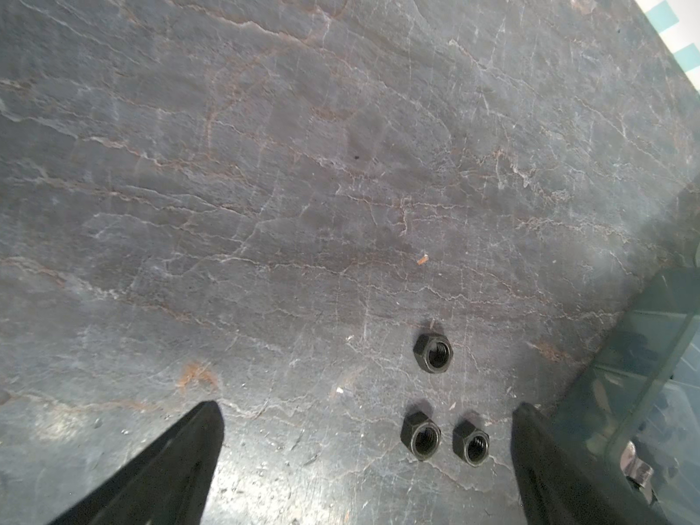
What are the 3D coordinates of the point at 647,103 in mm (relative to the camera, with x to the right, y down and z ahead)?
(295, -147, 274)

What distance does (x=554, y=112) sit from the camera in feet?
0.76

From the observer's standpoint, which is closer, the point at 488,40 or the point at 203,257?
the point at 203,257

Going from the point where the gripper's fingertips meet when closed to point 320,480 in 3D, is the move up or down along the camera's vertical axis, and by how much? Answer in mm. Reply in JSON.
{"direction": "down", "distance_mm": 64}

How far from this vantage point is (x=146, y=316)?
0.14 meters

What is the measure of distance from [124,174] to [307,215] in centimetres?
8.6

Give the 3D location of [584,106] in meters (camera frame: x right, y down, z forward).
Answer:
(0.204, -0.127, 0.244)

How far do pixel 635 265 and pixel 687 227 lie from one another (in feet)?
0.33

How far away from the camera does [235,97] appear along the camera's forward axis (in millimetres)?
155

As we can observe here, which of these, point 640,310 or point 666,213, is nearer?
point 640,310

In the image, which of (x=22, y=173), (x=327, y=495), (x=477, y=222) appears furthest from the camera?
(x=477, y=222)

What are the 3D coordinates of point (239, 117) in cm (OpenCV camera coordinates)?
(-5.8, -7.2, 15.6)

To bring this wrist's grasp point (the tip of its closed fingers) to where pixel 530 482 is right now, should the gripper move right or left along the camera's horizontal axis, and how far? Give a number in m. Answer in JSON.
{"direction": "right", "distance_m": 0.048}

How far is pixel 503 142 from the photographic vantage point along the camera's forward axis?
0.21m

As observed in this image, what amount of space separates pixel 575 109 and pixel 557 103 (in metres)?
0.02

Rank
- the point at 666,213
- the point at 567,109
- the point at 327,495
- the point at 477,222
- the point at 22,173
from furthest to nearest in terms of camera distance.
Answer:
the point at 666,213 → the point at 567,109 → the point at 477,222 → the point at 327,495 → the point at 22,173

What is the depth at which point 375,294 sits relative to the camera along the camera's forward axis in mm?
178

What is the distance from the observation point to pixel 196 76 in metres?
0.15

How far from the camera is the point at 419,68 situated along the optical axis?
0.19 m

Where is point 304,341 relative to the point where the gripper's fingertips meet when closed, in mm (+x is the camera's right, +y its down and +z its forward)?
(-29, -8, 67)

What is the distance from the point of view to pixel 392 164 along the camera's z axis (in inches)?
7.24

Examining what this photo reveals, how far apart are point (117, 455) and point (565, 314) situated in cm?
29.4

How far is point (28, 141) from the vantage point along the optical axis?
129 millimetres

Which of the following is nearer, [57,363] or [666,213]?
[57,363]

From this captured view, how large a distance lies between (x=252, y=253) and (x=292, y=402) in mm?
78

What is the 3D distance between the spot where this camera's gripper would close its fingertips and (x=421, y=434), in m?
0.11

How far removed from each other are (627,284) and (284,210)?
0.30 metres
